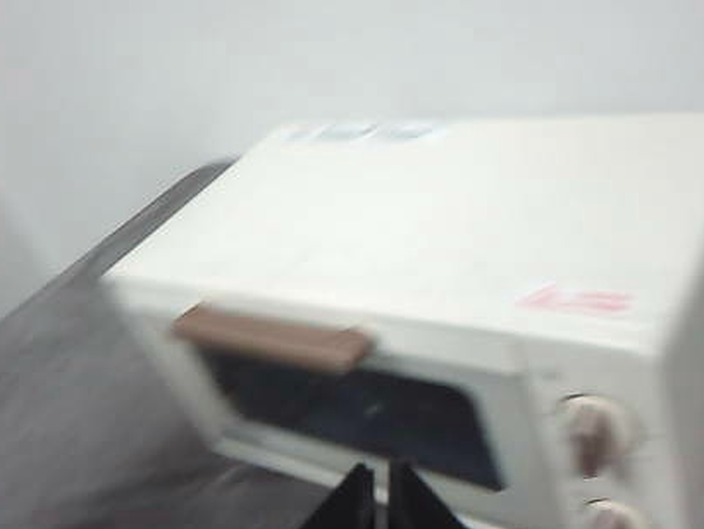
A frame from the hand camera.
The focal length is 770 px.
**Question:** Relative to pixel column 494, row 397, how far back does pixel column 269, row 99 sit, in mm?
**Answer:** 613mm.

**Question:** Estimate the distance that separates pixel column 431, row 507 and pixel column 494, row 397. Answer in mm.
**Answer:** 286mm.

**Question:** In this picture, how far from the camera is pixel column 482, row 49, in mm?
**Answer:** 798mm.

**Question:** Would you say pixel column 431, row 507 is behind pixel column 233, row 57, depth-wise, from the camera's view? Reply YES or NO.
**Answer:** NO.

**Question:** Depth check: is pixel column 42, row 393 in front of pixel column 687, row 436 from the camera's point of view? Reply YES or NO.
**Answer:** NO.

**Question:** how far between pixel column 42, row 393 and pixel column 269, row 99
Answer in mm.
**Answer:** 445mm.

